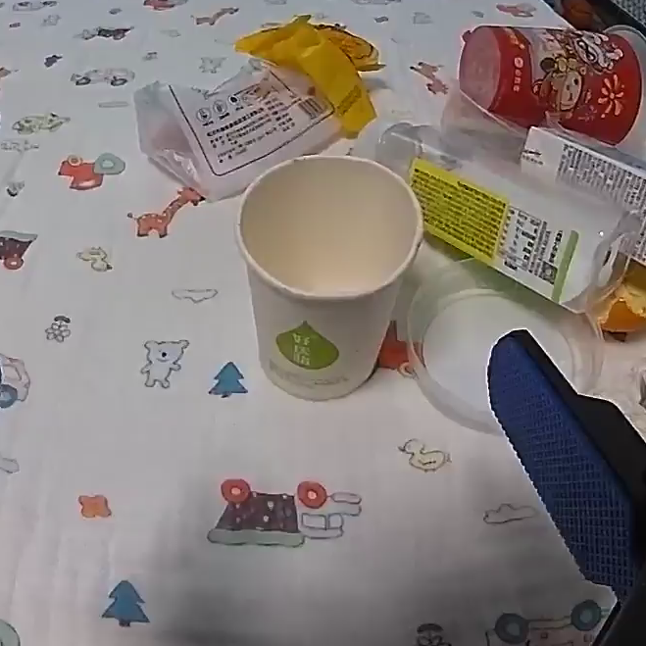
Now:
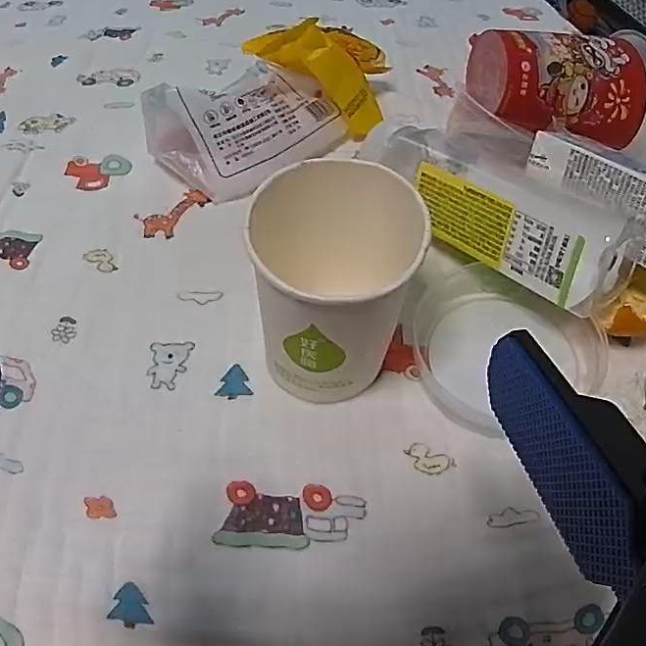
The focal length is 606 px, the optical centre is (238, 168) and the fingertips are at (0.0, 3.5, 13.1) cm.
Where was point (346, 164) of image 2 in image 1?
[339, 161]
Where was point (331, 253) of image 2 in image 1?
[325, 249]
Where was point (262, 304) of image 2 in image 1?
[255, 301]
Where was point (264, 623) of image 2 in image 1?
[260, 621]
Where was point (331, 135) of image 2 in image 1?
[325, 133]
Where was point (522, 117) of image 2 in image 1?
[516, 112]
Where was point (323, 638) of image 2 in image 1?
[320, 636]
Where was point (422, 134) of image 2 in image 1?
[415, 131]
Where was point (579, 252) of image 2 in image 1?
[573, 247]
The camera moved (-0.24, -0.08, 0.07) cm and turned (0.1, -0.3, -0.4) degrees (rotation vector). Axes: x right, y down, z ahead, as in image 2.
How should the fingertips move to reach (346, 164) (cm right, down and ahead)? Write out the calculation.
Same point in image 1: (339, 161)
Lens distortion: small
Without the rotation = (339, 161) rotated by (-0.1, 0.3, 0.4) degrees = (342, 163)
Disparity in x = 342 − 346 = -4 px, too small to triangulate
Depth by eye ≈ 23.9 cm
Right of the camera = (x − centre x) × depth / focal length = (346 − 238) × 23.9 / 606 = 4.3 cm
Down from the camera = (y − centre y) × depth / focal length = (164 − 168) × 23.9 / 606 = -0.2 cm
Offset = (right, down, depth) − fingertips = (4.3, -0.2, 23.9) − (0.0, 3.5, 13.1) = (4.3, -3.7, 10.8) cm
Between the fingers? no
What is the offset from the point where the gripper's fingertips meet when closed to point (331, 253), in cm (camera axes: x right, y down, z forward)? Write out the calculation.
Same point in image 1: (325, 249)
Lens distortion: small
Without the rotation = (325, 249) rotated by (-0.1, 0.3, 0.4) degrees = (328, 251)
Disparity in x = 328 − 331 = -3 px, too small to triangulate
Depth by eye ≈ 24.7 cm
Right of the camera = (x − centre x) × depth / focal length = (331 − 238) × 24.7 / 606 = 3.8 cm
Down from the camera = (y − centre y) × depth / focal length = (253 − 168) × 24.7 / 606 = 3.5 cm
Offset = (right, down, depth) − fingertips = (3.8, 3.5, 24.7) − (0.0, 3.5, 13.1) = (3.8, 0.0, 11.6) cm
Between the fingers? no
